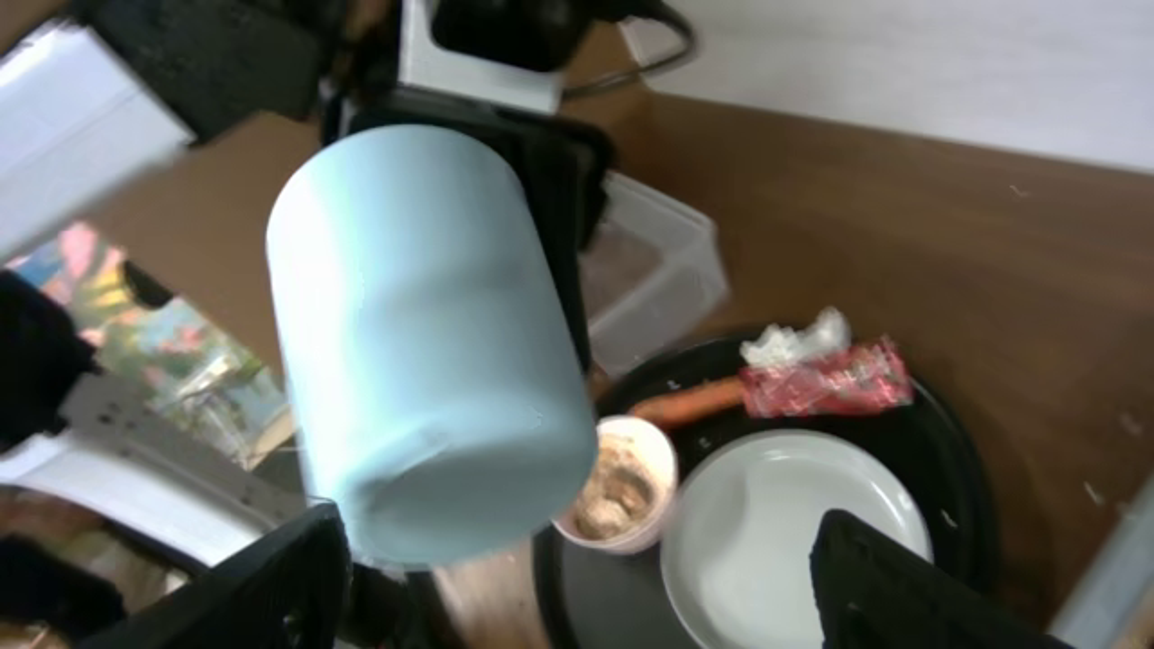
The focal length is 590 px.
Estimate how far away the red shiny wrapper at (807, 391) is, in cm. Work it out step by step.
Physical span ≈ 13.1 cm
Opposite edges: (745, 405), (906, 370)
Span in the image = √((906 − 745)² + (405 − 370)²) = 165 px
Distance = focal length × physical span ÷ span in the image = 590 × 13.1 ÷ 165 = 46.8 cm
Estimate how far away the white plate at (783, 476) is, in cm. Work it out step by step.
Physical span ≈ 18.8 cm
Opposite edges: (682, 618), (878, 461)
Span in the image = √((878 − 682)² + (618 − 461)²) = 251 px
Distance = focal length × physical span ÷ span in the image = 590 × 18.8 ÷ 251 = 44.2 cm
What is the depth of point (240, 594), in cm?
6.6
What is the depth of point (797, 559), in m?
0.430
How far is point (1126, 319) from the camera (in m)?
0.436
